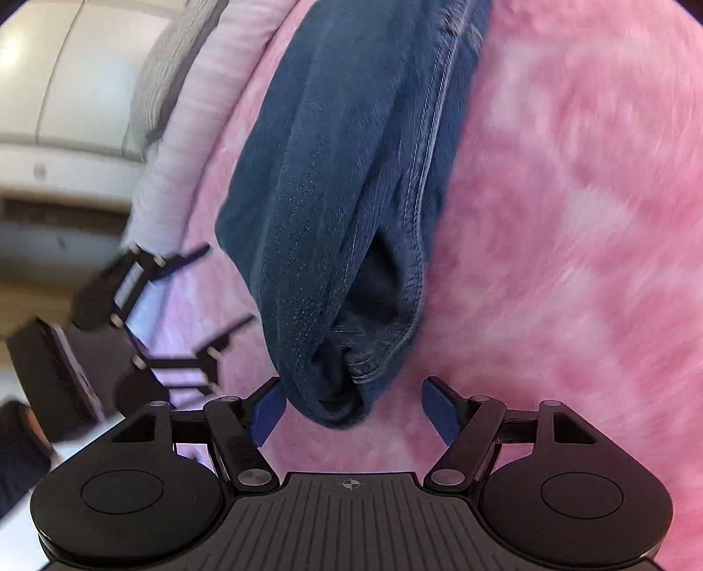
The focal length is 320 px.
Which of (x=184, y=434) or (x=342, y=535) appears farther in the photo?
(x=184, y=434)

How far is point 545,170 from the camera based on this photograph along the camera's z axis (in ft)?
0.43

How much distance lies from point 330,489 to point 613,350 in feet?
0.43

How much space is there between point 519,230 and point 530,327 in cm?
4.8

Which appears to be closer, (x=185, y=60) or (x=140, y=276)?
(x=140, y=276)

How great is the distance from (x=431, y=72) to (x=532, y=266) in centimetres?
11.1

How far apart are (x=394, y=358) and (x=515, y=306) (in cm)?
6.7

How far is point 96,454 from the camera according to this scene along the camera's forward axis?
0.05 metres

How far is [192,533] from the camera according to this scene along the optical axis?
4.0 centimetres

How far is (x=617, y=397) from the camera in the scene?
102mm

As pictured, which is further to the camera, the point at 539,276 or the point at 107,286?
the point at 107,286

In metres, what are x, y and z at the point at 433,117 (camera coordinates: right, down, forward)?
(0.043, -0.096, 0.139)

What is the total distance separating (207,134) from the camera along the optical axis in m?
0.48

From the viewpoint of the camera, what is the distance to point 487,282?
6.17 inches

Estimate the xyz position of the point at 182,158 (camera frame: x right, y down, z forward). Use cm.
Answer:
(-29.2, -26.9, 48.5)

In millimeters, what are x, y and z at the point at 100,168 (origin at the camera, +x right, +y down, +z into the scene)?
(-1296, -744, 1243)

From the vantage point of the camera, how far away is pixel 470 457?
64mm

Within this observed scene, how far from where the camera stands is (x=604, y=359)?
0.358ft

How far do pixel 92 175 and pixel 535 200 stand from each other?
6.325ft

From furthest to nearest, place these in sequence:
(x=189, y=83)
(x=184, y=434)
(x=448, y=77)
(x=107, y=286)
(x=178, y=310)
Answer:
(x=178, y=310)
(x=189, y=83)
(x=107, y=286)
(x=448, y=77)
(x=184, y=434)

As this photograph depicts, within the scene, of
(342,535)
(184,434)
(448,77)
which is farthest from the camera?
(448,77)

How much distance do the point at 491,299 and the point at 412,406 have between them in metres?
0.08

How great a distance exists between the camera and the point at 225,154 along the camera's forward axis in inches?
18.45
